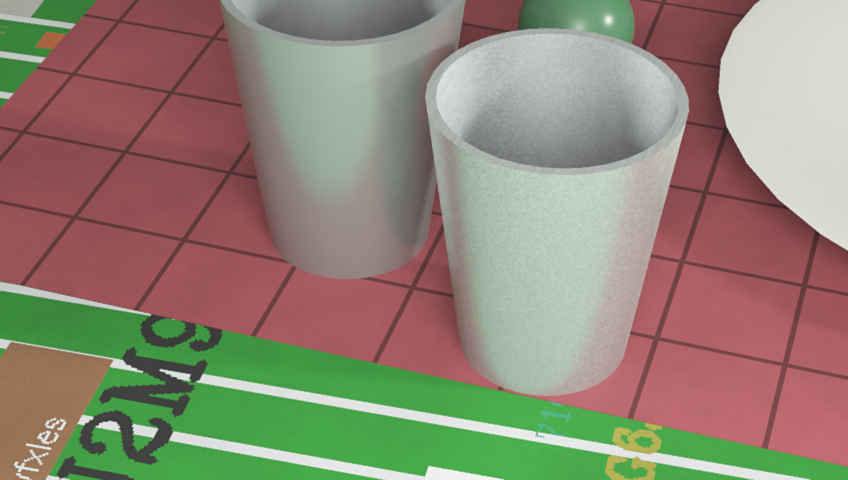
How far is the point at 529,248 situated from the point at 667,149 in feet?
0.152

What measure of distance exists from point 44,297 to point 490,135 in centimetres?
15.3

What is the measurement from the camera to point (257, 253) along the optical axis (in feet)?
1.969

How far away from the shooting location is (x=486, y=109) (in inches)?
21.43

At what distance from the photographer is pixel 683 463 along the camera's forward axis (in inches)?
20.69

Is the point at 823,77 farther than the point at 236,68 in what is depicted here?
Yes

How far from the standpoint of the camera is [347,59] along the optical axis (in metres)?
0.526

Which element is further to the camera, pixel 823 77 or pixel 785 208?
pixel 823 77

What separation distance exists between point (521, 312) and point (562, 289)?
0.016m

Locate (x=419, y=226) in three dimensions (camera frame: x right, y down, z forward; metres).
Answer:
(-0.001, -0.004, 0.591)

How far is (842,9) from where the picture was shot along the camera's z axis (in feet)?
2.290

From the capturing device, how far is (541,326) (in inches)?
20.69

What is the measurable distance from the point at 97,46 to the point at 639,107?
252 millimetres

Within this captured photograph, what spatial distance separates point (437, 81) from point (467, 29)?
0.644 ft

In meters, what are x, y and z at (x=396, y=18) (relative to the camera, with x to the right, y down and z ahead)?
(-0.009, -0.072, 0.592)

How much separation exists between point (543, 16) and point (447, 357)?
15.4cm

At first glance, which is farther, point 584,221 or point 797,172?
point 797,172

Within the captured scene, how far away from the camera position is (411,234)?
1.931 feet

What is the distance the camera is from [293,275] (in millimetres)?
591

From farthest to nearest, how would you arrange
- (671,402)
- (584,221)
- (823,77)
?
(823,77), (671,402), (584,221)

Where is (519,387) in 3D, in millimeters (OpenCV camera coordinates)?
(29, 44, 546)

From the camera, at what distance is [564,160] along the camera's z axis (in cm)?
55.9

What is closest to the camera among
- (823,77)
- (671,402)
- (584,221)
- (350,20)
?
(584,221)
